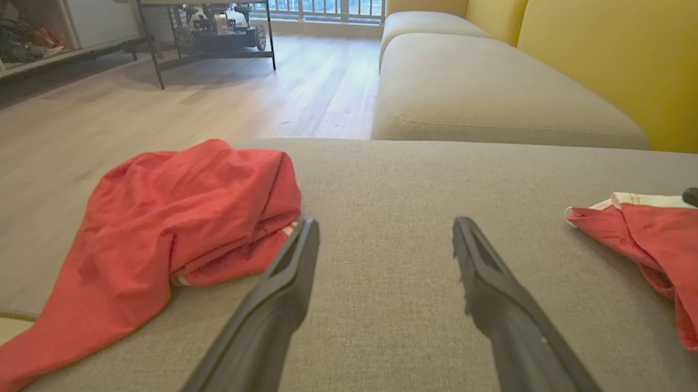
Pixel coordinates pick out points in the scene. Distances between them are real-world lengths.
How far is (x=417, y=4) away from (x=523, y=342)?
2688mm

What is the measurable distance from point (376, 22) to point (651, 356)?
3.52m

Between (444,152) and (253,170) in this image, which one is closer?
(253,170)

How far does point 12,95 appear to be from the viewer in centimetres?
176.7

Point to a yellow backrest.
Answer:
[668,38]

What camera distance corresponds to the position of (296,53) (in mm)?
2543

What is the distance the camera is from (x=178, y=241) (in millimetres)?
233

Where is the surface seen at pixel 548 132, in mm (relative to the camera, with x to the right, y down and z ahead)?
(399, -126, 640)

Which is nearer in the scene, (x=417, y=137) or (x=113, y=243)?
(x=113, y=243)

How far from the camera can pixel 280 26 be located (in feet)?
10.80

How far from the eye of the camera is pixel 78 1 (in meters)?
1.80

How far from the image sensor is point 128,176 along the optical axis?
320mm

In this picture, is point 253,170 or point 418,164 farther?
point 418,164

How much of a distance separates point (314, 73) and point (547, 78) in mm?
1509

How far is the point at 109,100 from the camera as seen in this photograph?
5.528ft

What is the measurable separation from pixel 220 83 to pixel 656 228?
203.0 centimetres

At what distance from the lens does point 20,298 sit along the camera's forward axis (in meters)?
0.76

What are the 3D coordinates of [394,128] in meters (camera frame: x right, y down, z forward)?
(0.090, -0.137, 0.677)
